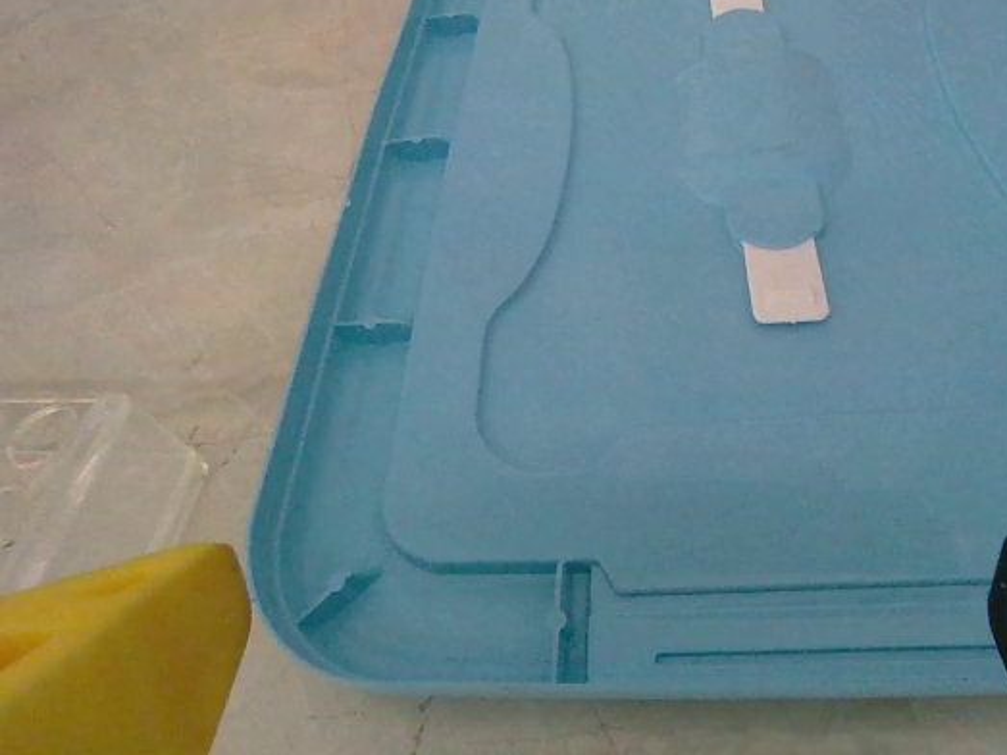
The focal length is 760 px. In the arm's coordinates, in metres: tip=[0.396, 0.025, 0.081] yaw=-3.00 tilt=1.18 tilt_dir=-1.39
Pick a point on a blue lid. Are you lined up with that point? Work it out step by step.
Blue lid: at (809, 411)
Spot straight below the gripper: (652, 698)
Offset right in the picture ≈ 0.038 m
Offset up in the picture ≈ 0.059 m
Picture right, in the arm's axes = (cos(yaw), sin(yaw)) = (cos(-3.00), sin(-3.00)) = (-0.990, -0.141)
Picture up, in the arm's axes = (-sin(yaw), cos(yaw)) = (0.141, -0.990)
Move = offset right × picture right + offset up × picture up = 0.038 × (-0.990, -0.141) + 0.059 × (0.141, -0.990) = (-0.029, -0.064) m
Goal = tip + move = (0.396, 0.025) + (-0.029, -0.064) = (0.367, -0.039) m
Length of the move = √((-0.029)² + (-0.064)²) = 0.070 m
Lined up (within 0.02 m)? 0.070 ≥ 0.02, so no
